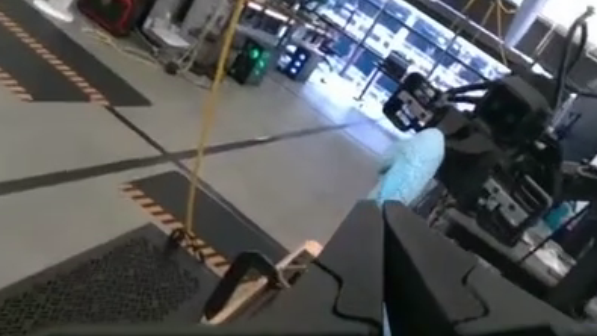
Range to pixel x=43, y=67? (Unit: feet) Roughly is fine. 9 feet, roughly.
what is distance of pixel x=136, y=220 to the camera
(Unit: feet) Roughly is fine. I'd say 7 feet.
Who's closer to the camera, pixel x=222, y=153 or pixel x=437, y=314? Pixel x=437, y=314, I think.
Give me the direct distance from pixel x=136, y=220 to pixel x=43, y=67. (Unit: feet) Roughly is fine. Close to 4 feet.
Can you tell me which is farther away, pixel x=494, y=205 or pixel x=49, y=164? Looks like pixel x=49, y=164.
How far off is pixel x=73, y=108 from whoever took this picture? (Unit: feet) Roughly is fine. 9 feet or so.
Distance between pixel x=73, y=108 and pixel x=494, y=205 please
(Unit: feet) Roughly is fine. About 9 feet, straight-line.
